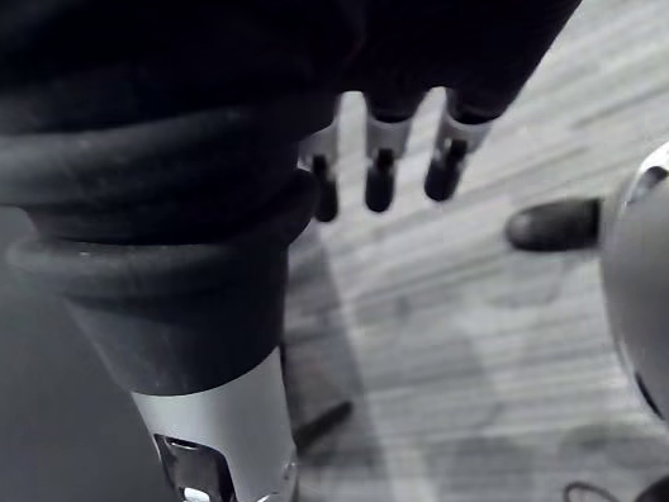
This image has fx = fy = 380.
[request] Depth ordering question: point x=624, y=133 in front of point x=309, y=183 relative to the camera?
[reply] no
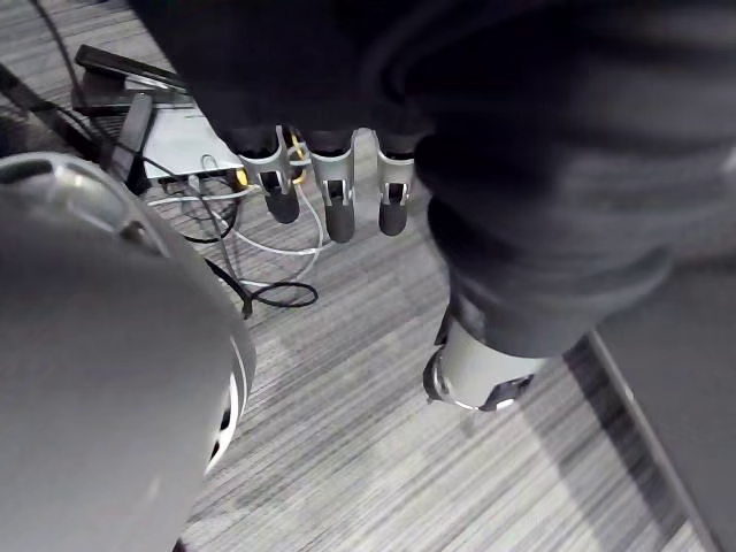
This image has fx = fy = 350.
[request] Depth ordering question: point x=377, y=125 in front of point x=535, y=110 relative to the camera?
[reply] no
